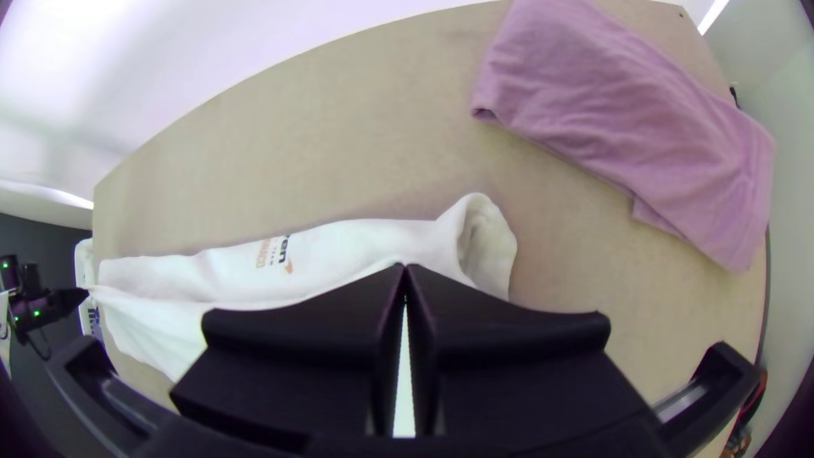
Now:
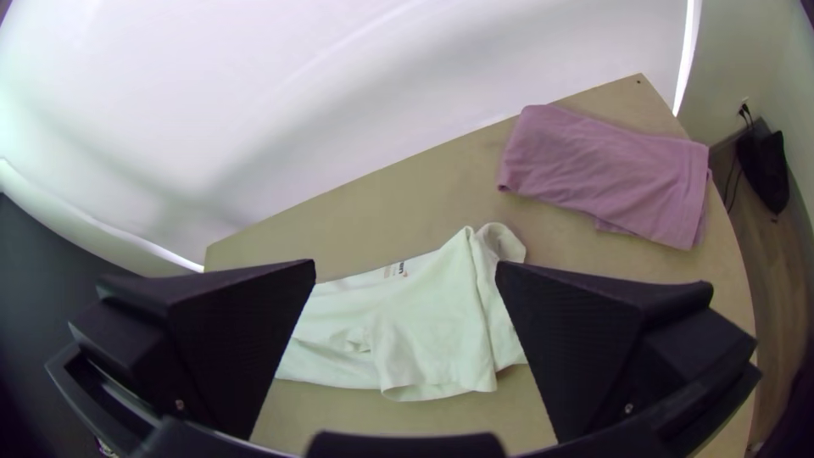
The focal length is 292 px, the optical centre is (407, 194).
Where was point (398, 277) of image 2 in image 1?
[277, 271]
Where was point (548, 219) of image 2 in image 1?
[557, 184]
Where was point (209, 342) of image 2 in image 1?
on the gripper
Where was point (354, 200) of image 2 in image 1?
[229, 117]
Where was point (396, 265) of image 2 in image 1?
[278, 241]
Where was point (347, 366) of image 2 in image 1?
hidden
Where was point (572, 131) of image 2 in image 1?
[614, 43]
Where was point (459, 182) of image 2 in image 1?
[395, 92]
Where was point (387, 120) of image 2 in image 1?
out of view
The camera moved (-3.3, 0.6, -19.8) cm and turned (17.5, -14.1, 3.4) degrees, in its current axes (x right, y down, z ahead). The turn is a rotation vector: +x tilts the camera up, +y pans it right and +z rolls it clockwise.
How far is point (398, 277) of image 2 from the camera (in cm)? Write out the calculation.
In image 1: (277, 271)
Lens distortion: too large to triangulate
Estimated depth ≈ 39.1 cm
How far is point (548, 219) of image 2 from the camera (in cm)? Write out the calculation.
In image 1: (557, 184)
Lens distortion: too large to triangulate
Estimated depth ≈ 35.3 cm
